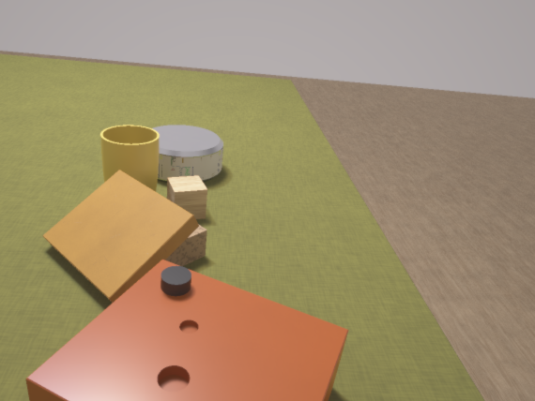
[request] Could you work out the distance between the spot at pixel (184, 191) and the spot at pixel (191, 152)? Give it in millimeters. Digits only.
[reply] 71
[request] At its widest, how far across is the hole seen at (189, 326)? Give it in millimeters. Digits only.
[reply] 9
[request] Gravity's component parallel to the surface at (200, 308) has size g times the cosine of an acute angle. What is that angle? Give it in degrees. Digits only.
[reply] 90
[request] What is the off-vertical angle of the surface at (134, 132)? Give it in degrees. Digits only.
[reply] 0
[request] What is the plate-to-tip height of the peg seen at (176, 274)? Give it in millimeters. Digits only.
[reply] 8
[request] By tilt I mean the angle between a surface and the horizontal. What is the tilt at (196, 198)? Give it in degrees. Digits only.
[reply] 90
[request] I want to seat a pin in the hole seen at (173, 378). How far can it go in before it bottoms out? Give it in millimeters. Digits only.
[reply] 6
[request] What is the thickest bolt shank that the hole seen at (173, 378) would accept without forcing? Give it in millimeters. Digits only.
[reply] 13
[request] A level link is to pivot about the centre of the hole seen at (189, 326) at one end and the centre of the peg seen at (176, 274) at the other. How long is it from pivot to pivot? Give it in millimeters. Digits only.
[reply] 30
